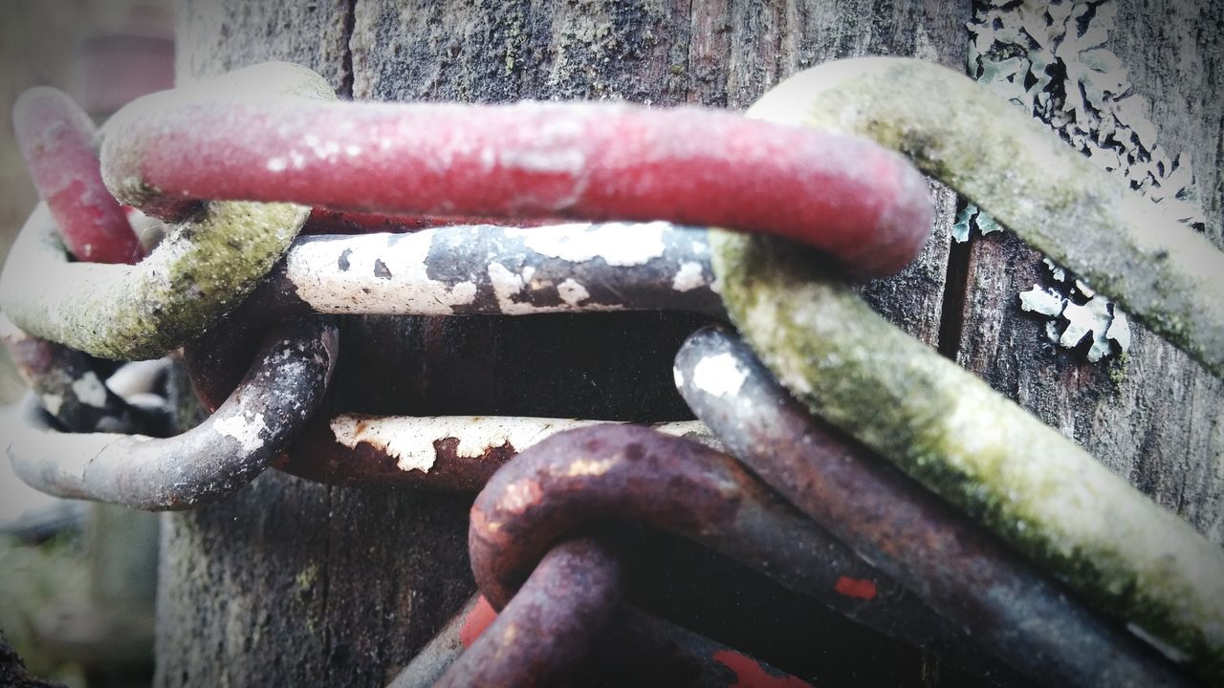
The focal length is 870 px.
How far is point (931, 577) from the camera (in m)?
0.053
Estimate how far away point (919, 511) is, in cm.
5.4
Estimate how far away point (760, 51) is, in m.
0.071
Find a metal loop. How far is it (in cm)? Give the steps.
Location: (691, 514)
Edges: (497, 474), (993, 665)
Apparent span = sqrt((993 - 497)**2 + (665 - 474)**2) = 532 px
True span ~ 3.5 cm
Depth = focal length * true span / apparent span = 870 * 3.5 / 532 = 5.7 cm
